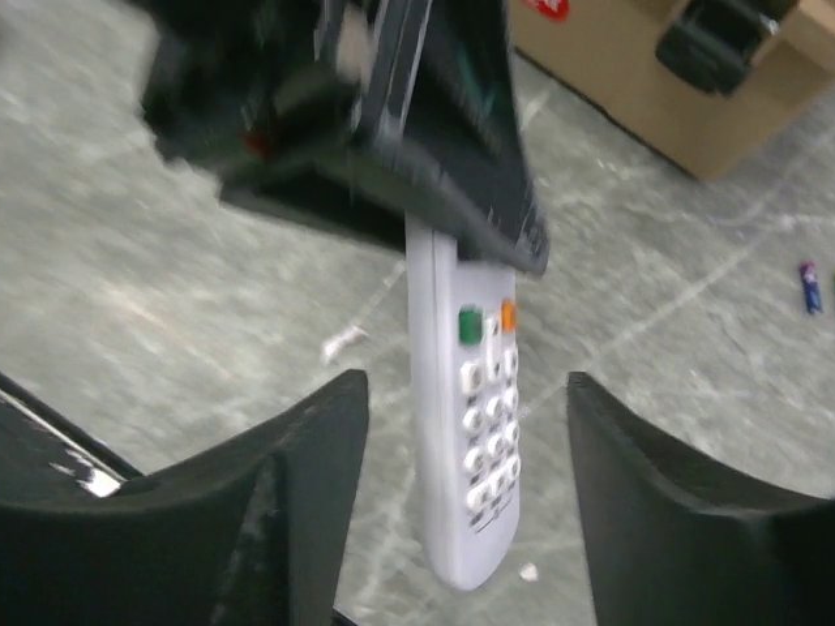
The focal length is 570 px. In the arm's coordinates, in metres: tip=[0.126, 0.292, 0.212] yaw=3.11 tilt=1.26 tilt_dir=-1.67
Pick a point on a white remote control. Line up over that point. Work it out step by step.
White remote control: at (462, 318)
Spot straight below the gripper: (464, 381)
Offset right in the image ~ -0.002 m
Offset up in the image ~ 0.015 m
Image right, in the arm's axes = (cos(yaw), sin(yaw)) = (cos(3.11), sin(3.11)) = (-1.000, 0.032)
Image up, in the arm's axes = (-sin(yaw), cos(yaw)) = (-0.032, -1.000)
Move = offset right * image right + offset up * image up = -0.002 * (-1.000, 0.032) + 0.015 * (-0.032, -1.000) = (0.002, -0.015) m
Target = tip + move = (0.126, 0.292) + (0.002, -0.015) = (0.128, 0.277) m
Length of the move = sqrt(0.002**2 + (-0.015)**2) = 0.015 m
Lined up to begin with (within 0.02 m)? 0.015 < 0.02, so yes
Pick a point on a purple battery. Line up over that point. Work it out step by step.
Purple battery: at (812, 294)
Spot straight below the gripper: (464, 381)
Offset right in the image ~ 0.319 m
Offset up in the image ~ 0.145 m
Image right, in the arm's axes = (cos(yaw), sin(yaw)) = (cos(3.11), sin(3.11)) = (-1.000, 0.032)
Image up, in the arm's axes = (-sin(yaw), cos(yaw)) = (-0.032, -1.000)
Move = offset right * image right + offset up * image up = 0.319 * (-1.000, 0.032) + 0.145 * (-0.032, -1.000) = (-0.324, -0.135) m
Target = tip + move = (0.126, 0.292) + (-0.324, -0.135) = (-0.198, 0.157) m
Length of the move = sqrt((-0.324)**2 + (-0.135)**2) = 0.351 m
Lined up to begin with (within 0.02 m)? 0.351 >= 0.02, so no
